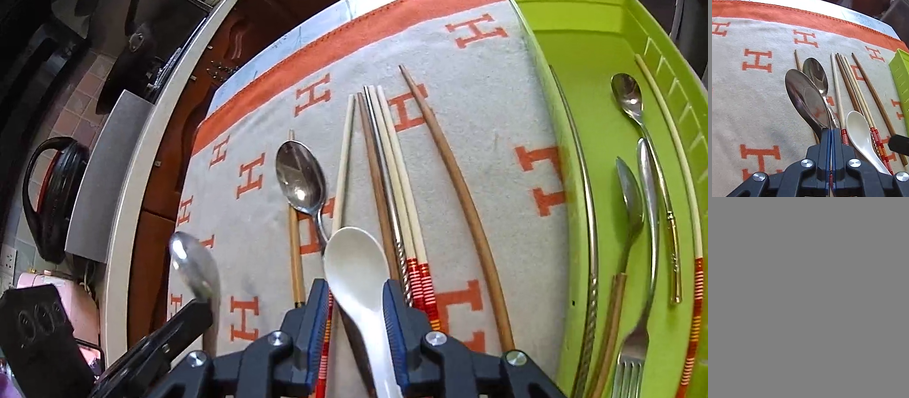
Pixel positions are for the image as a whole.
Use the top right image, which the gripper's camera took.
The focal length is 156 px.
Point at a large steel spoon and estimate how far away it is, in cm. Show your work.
Pixel: (806, 99)
Edge pixels: (796, 110), (820, 94)
Span in pixels = sqrt((820 - 796)^2 + (110 - 94)^2) = 29 px
Physical span ≈ 2.6 cm
Depth = focal length * physical span / span in pixels = 156 * 2.6 / 29 = 14.0 cm
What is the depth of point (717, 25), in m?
0.212
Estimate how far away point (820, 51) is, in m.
0.282
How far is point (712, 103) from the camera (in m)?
0.151
